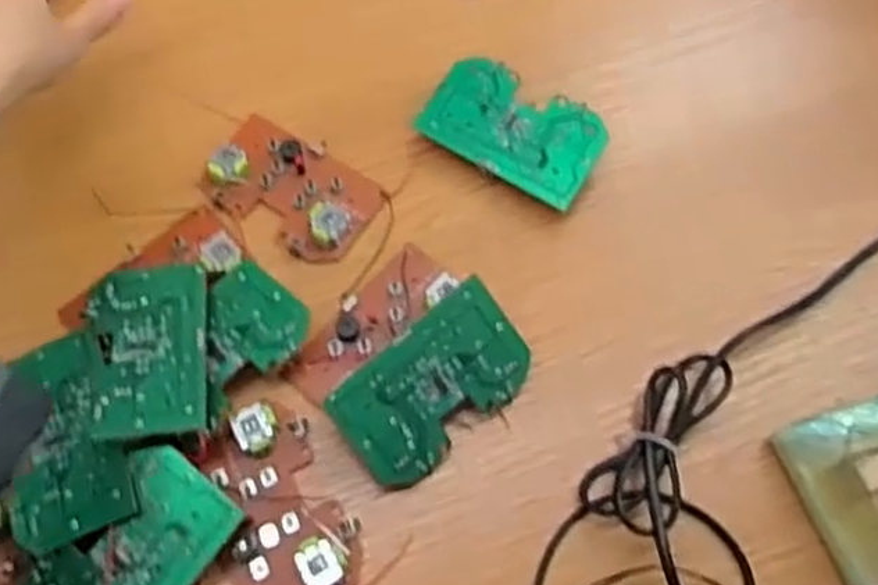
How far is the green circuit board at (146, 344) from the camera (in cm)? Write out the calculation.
Edge pixels: (144, 268), (144, 443)
Physical size: about 7.9 cm
Size in the image = 443 - 268 = 175 px
Focal length: about 960 px
Distance from the camera = focal length * physical size / size in the image = 960 * 7.9 / 175 = 43.3 cm
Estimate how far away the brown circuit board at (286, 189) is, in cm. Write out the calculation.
Edge pixels: (217, 149), (358, 240)
Physical size: about 8.7 cm
Size in the image = sqrt((358 - 217)^2 + (240 - 149)^2) = 168 px
Distance from the camera = focal length * physical size / size in the image = 960 * 8.7 / 168 = 49.7 cm
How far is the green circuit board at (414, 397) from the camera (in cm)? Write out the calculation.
Edge pixels: (354, 456), (513, 324)
Physical size: about 9.3 cm
Size in the image = sqrt((513 - 354)^2 + (456 - 324)^2) = 207 px
Distance from the camera = focal length * physical size / size in the image = 960 * 9.3 / 207 = 43.1 cm
